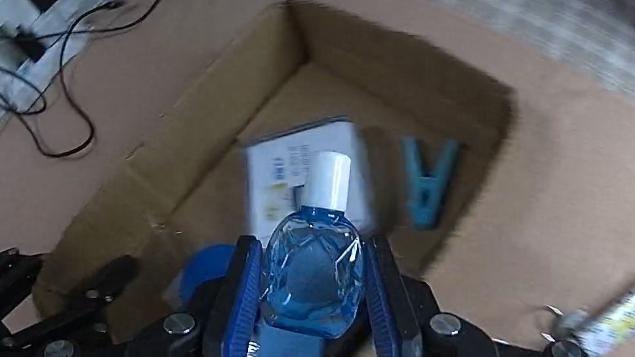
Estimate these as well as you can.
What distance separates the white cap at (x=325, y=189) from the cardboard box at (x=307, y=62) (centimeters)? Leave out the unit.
19.1
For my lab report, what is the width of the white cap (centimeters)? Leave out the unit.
1.3
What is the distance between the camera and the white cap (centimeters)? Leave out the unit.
12.0
